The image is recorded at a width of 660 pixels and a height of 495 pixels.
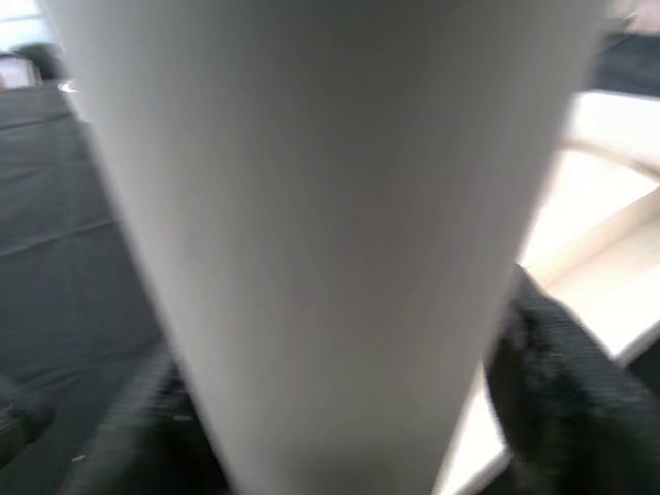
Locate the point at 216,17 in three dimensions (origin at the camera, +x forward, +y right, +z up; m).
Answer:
(0.037, -0.010, 0.020)

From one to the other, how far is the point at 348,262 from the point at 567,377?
0.039 meters

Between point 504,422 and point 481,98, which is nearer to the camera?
point 481,98

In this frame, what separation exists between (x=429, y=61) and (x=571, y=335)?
4.9cm

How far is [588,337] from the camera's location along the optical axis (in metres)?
0.064

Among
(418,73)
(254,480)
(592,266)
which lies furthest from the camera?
(592,266)

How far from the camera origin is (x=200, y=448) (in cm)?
6.3

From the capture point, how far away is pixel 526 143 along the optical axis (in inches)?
1.81

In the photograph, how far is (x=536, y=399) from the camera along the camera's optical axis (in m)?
0.064

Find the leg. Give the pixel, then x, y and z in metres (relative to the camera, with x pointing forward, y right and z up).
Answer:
(330, 226), at (0.045, 0.000, 0.001)

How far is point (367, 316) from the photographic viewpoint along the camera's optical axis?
51mm

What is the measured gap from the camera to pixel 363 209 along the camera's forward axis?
0.145ft

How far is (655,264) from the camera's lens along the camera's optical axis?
0.240 metres

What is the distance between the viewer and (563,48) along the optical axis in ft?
0.137

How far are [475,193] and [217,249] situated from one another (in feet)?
0.098

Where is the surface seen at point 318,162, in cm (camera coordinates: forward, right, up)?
(4.2, -0.1, 0.8)

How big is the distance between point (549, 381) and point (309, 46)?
58 mm

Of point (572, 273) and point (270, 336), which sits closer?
point (270, 336)
